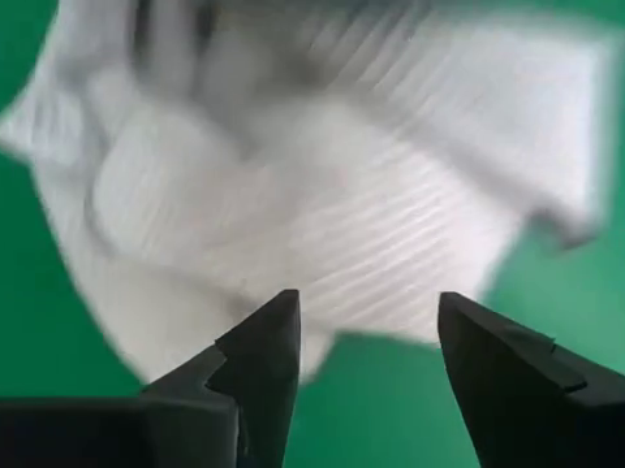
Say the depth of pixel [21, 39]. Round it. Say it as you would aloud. twenty-one centimetres
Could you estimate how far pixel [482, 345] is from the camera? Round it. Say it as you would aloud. eight centimetres
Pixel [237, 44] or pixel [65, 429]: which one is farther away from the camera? pixel [237, 44]
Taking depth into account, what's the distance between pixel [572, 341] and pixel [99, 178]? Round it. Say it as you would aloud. twenty-nine centimetres
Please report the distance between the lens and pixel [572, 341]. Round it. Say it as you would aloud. twenty-five centimetres
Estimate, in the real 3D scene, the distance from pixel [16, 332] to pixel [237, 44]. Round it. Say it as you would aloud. twenty-one centimetres
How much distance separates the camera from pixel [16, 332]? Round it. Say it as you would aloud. twenty-six centimetres
